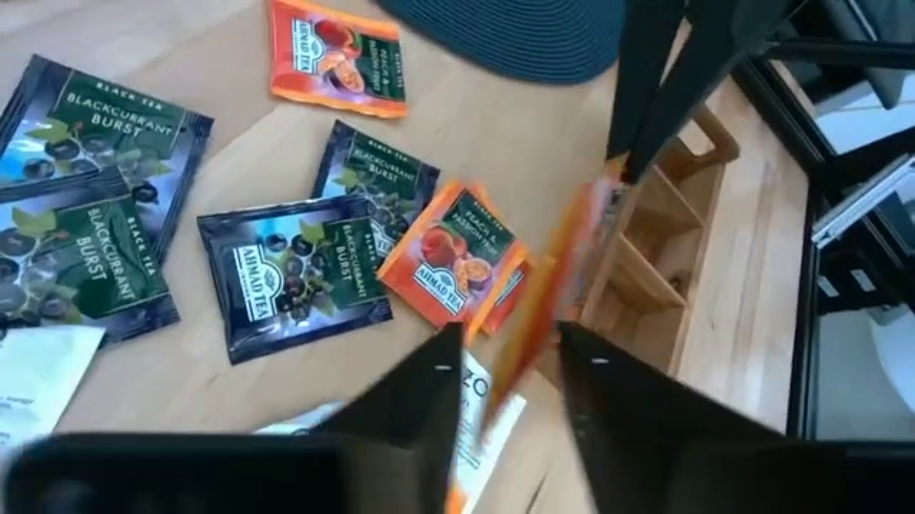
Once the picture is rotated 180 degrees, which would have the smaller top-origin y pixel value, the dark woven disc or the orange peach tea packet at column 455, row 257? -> the orange peach tea packet
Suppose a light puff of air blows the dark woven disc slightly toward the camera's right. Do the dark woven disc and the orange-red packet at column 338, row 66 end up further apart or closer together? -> further apart
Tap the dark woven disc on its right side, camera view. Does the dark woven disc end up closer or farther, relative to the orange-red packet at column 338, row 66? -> closer
